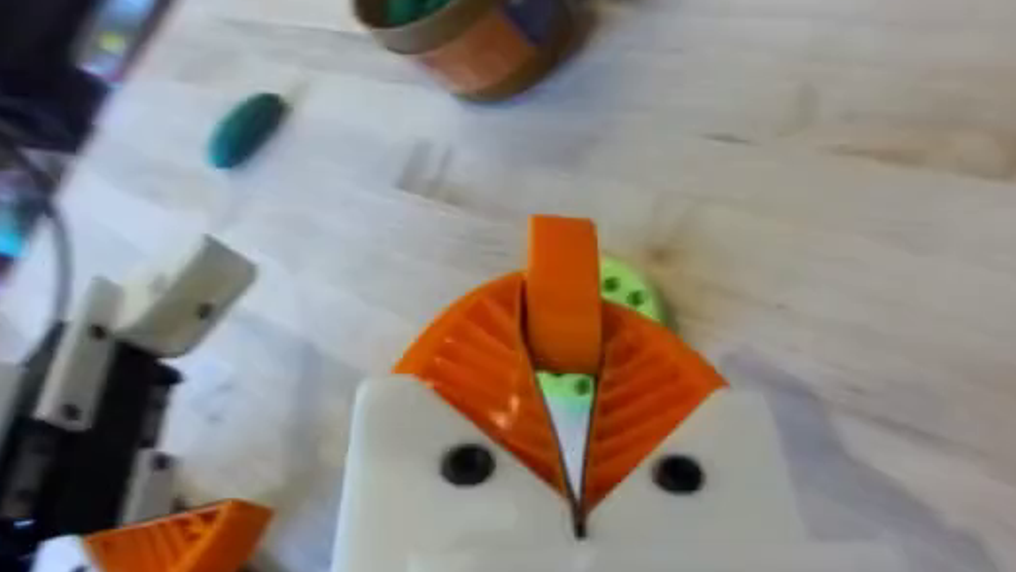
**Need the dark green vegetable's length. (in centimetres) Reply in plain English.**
It measures roughly 8.9 cm.

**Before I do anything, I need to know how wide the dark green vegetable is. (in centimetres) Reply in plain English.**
4.3 cm wide.

